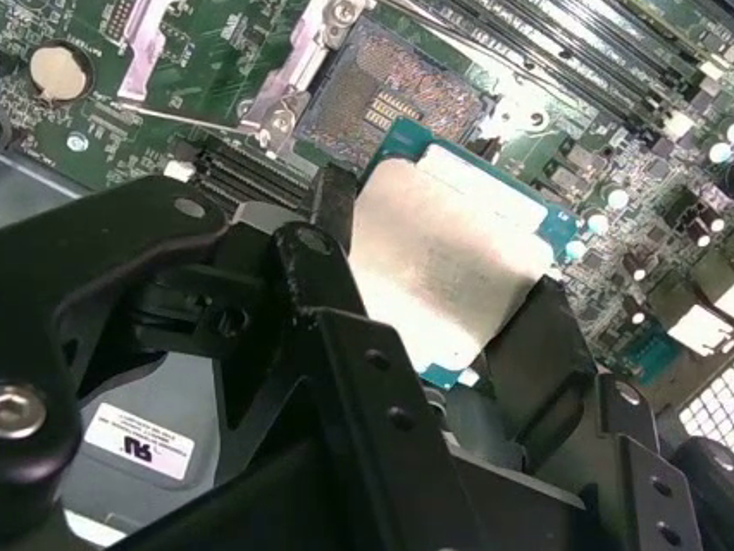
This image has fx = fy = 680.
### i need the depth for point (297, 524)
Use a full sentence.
Point (297, 524) has a depth from the camera of 6.9 cm.

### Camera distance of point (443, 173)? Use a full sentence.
The camera sees point (443, 173) at a depth of 13.5 cm.

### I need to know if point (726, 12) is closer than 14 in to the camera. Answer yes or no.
Yes.

